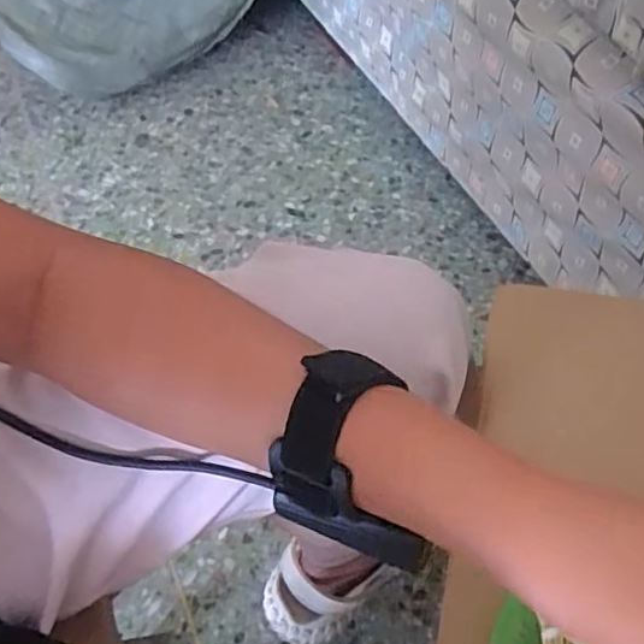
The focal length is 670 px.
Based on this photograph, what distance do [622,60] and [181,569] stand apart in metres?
0.728

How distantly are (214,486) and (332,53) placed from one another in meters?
1.144

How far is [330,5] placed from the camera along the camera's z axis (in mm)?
1179

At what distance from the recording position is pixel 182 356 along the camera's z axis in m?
0.271

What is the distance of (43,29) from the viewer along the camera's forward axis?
1.124 m

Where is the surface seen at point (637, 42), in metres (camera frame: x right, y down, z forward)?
(0.281, -0.247, 0.562)

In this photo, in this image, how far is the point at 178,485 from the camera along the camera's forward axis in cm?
33.7

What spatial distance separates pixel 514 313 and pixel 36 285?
31.2 cm

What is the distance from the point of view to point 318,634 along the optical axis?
0.683 metres

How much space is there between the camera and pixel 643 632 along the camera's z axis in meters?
0.186

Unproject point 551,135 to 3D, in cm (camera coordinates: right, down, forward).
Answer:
(26.3, -21.1, 72.9)

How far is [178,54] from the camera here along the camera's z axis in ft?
3.980

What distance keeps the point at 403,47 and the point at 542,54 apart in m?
0.344

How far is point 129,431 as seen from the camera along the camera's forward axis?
13.28 inches

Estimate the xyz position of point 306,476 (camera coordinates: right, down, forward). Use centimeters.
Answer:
(-0.4, 5.6, 24.6)

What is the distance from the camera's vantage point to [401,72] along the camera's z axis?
1021 millimetres

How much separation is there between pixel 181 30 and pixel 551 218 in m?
0.764

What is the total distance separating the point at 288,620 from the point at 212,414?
0.489 metres
